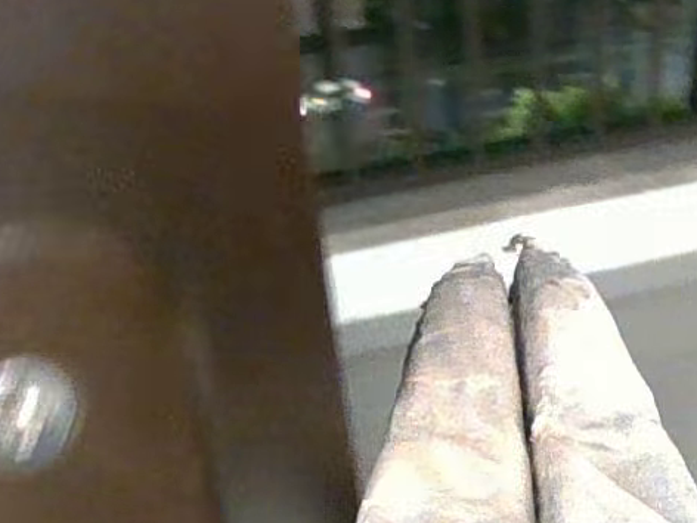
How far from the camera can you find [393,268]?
6.144 ft

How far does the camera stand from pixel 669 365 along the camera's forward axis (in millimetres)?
1684

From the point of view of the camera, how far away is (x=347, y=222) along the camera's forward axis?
1876 mm

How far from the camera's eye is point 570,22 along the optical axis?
6.365 feet

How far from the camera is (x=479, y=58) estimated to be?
6.354 feet

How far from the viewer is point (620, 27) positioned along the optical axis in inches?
77.37

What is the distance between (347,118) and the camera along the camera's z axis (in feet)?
6.366

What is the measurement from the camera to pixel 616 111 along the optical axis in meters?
2.058

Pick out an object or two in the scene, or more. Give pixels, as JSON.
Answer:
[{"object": "silver lock", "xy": [21, 418]}]
